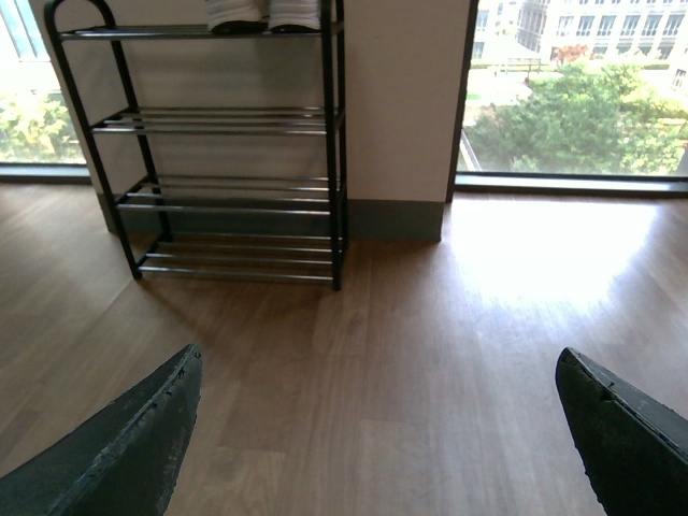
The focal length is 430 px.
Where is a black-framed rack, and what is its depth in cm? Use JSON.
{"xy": [163, 199], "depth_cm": 111.8}
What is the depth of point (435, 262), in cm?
107.0
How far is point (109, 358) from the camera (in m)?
0.80
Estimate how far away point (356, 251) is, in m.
1.11
